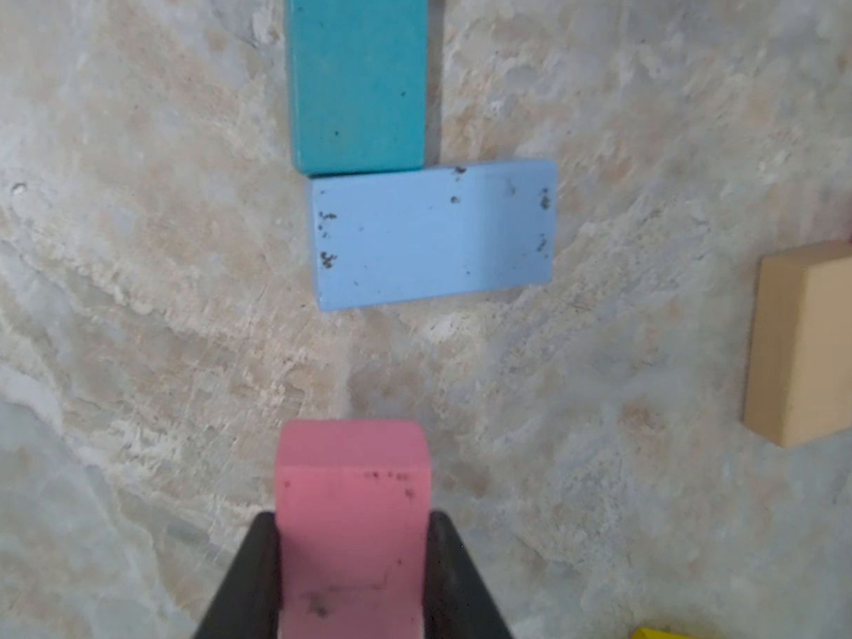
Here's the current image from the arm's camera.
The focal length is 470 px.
Width across the light blue block located at (430, 232), please. Report lengths in cm. Round it. Write numbers in words.
=> three centimetres
Tell me how long the light blue block located at (430, 232) is, end to end. Report lengths in cm. Round it. Write numbers in words.
=> six centimetres
Which is nearer to us in this shot, the pink block located at (352, 468) or the light blue block located at (430, 232)?
=> the pink block
